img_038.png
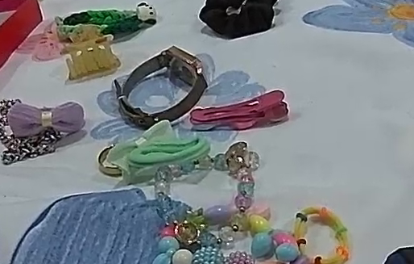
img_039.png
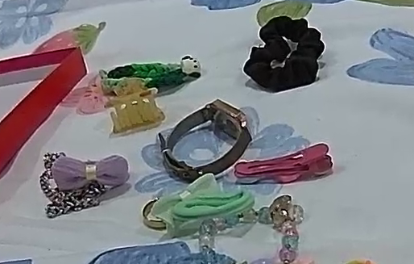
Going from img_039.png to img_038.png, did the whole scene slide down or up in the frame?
Up
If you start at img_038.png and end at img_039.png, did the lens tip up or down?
Up
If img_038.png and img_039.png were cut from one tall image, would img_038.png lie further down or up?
Down
